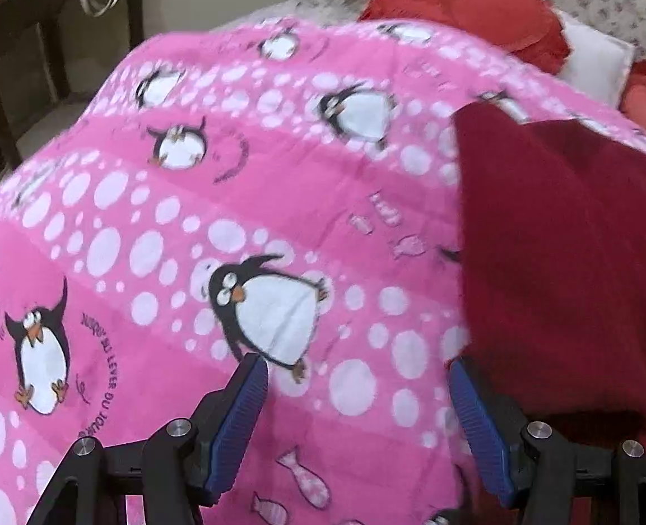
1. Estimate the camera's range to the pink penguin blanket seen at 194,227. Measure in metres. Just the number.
0.159
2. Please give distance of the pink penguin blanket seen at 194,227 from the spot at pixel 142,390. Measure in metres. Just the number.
0.080
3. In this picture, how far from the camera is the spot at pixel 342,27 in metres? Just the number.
0.271
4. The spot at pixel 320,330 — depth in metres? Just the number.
0.143
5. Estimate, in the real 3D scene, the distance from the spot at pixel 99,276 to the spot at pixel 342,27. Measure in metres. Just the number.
0.290
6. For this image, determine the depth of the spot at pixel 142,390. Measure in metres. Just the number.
0.118
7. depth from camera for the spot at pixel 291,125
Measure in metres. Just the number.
0.209
